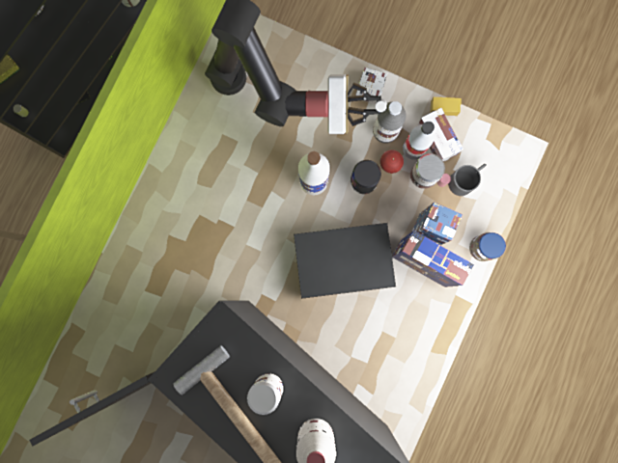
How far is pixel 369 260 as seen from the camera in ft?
5.579

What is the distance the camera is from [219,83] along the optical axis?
174.4cm

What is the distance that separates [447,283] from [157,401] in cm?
81.7

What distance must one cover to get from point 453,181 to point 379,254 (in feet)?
0.893

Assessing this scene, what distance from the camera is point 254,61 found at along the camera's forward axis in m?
1.403

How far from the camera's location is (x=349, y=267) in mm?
1699

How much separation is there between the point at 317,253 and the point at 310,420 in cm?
57.6

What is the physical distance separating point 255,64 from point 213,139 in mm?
432

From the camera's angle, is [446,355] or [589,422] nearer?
[446,355]

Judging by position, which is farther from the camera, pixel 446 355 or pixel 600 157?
pixel 600 157

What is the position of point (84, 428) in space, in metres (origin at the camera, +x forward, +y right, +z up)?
(1.722, -0.591, -0.519)

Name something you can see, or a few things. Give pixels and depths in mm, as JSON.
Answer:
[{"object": "bottle", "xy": [419, 141], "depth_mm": 1631}]

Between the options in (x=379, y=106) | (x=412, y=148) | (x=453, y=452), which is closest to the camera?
(x=379, y=106)

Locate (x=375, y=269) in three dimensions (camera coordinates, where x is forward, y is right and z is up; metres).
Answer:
(1.698, 0.172, -0.099)

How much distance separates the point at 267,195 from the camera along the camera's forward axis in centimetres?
178.3

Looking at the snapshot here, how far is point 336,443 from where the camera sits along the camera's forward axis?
47.57 inches

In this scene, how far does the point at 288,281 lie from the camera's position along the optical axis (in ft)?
5.770

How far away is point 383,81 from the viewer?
5.854 feet
